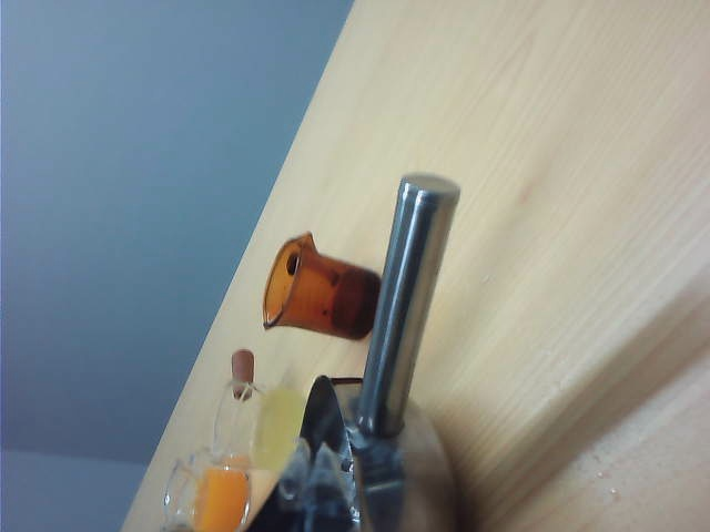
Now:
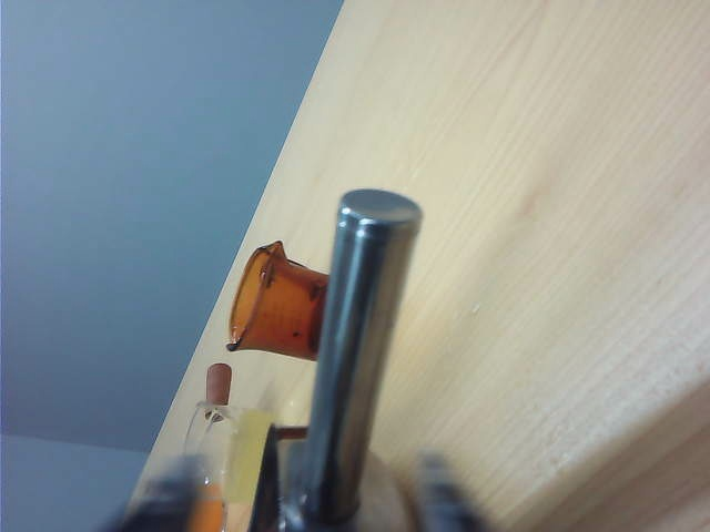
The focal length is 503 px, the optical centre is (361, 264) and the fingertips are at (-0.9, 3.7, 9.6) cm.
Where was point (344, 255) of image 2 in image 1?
[405, 220]
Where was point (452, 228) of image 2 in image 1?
[460, 216]
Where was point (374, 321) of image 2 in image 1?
[425, 268]
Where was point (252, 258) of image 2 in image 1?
[282, 249]
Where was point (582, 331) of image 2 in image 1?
[574, 284]
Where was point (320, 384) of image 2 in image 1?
[379, 321]
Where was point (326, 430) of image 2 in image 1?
[385, 358]
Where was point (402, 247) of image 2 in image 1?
[445, 214]
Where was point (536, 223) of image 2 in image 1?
[533, 207]
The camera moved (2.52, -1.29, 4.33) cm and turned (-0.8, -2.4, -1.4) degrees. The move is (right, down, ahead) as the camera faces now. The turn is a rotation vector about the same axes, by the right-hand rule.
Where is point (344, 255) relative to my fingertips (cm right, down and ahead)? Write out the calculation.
In image 1: (405, 220)
Lens distortion: small
With the camera's turn undone = (405, 220) rotated by (0.8, 2.4, 1.4) degrees = (428, 214)
Shift in x = 428 - 344 = 84 px
Pixels from centre = 428 - 361 = 67 px
Depth = (focal length · move right - pixels from centre · move ahead) / shift = (503 · 2.52 - 67 · 4.33) / 84 = (1267.56 - 290.11) / 84 = 977.45 / 84 = 11.6 cm
Right of the camera = (x - centre x) · depth / focal length = (344 - 361) · 11.6 / 503 = -0.4 cm
Down from the camera = (y - centre y) · depth / focal length = (255 - 264) · 11.6 / 503 = -0.2 cm
Offset = (right, down, depth) - fingertips = (-0.4, -0.2, 11.6) - (-0.9, 3.7, 9.6) = (0.5, -3.9, 2.0) cm
Between the fingers? no
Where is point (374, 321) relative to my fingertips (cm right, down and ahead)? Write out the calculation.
In image 1: (425, 268)
Lens distortion: small
With the camera's turn undone = (425, 268) rotated by (0.8, 2.4, 1.4) degrees = (447, 263)
Shift in x = 447 - 374 = 73 px
Pixels from centre = 447 - 361 = 86 px
Depth = (focal length · move right - pixels from centre · move ahead) / shift = (503 · 2.52 - 86 · 4.33) / 73 = (1267.56 - 372.38) / 73 = 895.18 / 73 = 12.3 cm
Right of the camera = (x - centre x) · depth / focal length = (374 - 361) · 12.3 / 503 = 0.3 cm
Down from the camera = (y - centre y) · depth / focal length = (321 - 264) · 12.3 / 503 = 1.4 cm
Offset = (right, down, depth) - fingertips = (0.3, 1.4, 12.3) - (-0.9, 3.7, 9.6) = (1.2, -2.3, 2.7) cm
Between the fingers? no
